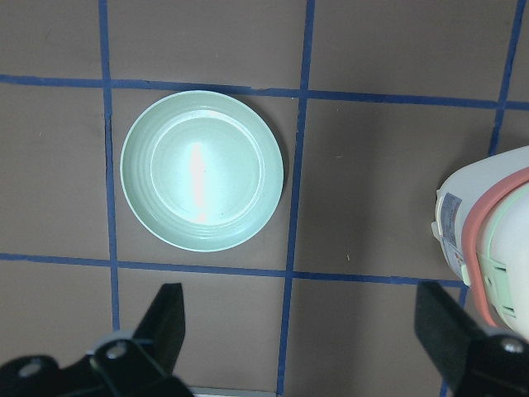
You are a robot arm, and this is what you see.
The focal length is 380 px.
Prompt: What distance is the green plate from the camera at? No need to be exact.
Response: 49 cm

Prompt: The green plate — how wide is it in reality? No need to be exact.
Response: 20 cm

